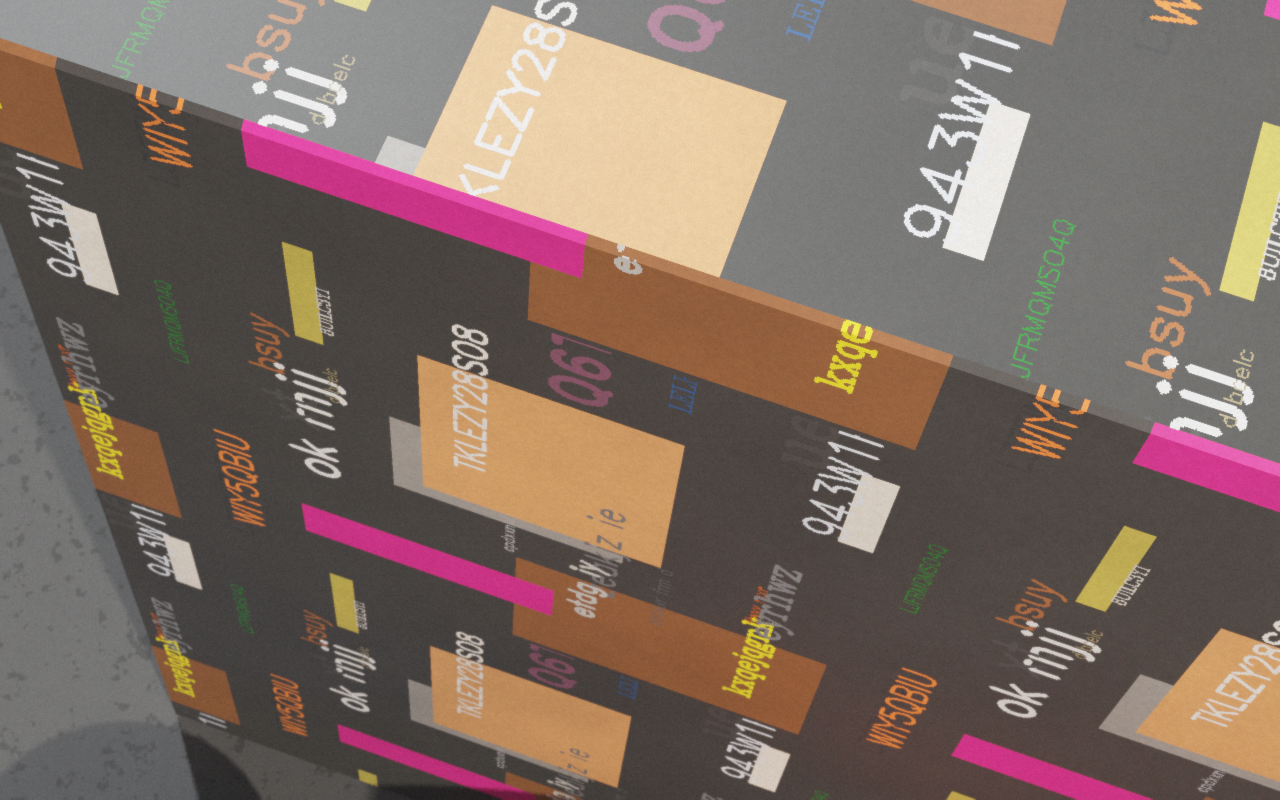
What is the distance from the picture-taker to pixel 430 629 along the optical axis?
0.31 metres

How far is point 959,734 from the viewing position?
0.924 feet

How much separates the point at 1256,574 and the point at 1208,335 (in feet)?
0.09

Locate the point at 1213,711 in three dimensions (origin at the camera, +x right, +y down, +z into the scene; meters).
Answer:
(0.063, 0.034, 0.251)

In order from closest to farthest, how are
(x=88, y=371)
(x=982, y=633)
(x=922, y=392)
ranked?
(x=922, y=392), (x=982, y=633), (x=88, y=371)

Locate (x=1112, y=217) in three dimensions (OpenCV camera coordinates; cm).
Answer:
(4.4, -1.7, 21.3)

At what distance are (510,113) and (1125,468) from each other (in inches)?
2.62

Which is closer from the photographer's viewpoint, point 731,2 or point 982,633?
point 731,2

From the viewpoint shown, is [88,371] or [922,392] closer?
[922,392]

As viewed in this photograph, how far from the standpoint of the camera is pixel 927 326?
0.21 m

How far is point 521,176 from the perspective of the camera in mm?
211

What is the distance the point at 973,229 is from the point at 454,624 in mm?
121

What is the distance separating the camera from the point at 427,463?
10.41 inches

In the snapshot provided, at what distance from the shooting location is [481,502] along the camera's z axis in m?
0.27

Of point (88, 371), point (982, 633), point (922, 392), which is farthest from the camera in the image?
point (88, 371)

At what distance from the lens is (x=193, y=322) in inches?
9.94

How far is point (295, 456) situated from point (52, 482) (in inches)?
6.00

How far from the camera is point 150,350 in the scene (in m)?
0.26

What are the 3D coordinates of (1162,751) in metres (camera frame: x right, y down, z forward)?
(0.061, 0.041, 0.265)

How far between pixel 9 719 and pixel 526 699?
0.380 ft

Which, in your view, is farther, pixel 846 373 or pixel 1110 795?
pixel 1110 795

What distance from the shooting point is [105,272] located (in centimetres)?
24.9

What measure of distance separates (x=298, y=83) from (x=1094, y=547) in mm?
90
